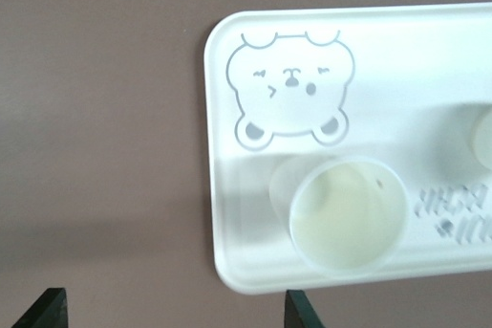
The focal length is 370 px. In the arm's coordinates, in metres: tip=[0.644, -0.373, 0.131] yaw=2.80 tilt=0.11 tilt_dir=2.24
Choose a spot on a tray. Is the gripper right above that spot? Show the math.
Tray: at (398, 83)
Spot straight below the gripper: (170, 222)
Offset right in the picture: about 0.187 m
Offset up in the picture: about 0.108 m
Picture right, in the arm's axes = (cos(yaw), sin(yaw)) = (cos(2.80), sin(2.80)) = (-0.942, 0.335)
Picture up, in the arm's axes = (-sin(yaw), cos(yaw)) = (-0.335, -0.942)
Move = offset right * picture right + offset up * picture up = 0.187 * (-0.942, 0.335) + 0.108 * (-0.335, -0.942) = (-0.212, -0.039) m
New position = tip + move = (0.644, -0.373) + (-0.212, -0.039) = (0.432, -0.412) m
Distance to move = sqrt((-0.212)^2 + (-0.039)^2) = 0.216 m
Lined up (within 0.02 m)? 0.216 >= 0.02, so no
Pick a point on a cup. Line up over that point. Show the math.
Cup: at (487, 127)
Spot straight below the gripper: (170, 222)
Offset right in the picture: about 0.260 m
Offset up in the picture: about 0.071 m
Picture right, in the arm's axes = (cos(yaw), sin(yaw)) = (cos(2.80), sin(2.80)) = (-0.942, 0.335)
Picture up, in the arm's axes = (-sin(yaw), cos(yaw)) = (-0.335, -0.942)
Move = offset right * picture right + offset up * picture up = 0.260 * (-0.942, 0.335) + 0.071 * (-0.335, -0.942) = (-0.269, 0.020) m
New position = tip + move = (0.644, -0.373) + (-0.269, 0.020) = (0.375, -0.353) m
Distance to move = sqrt((-0.269)^2 + 0.020^2) = 0.270 m
Lined up before the move (within 0.02 m)? 0.270 >= 0.02, so no
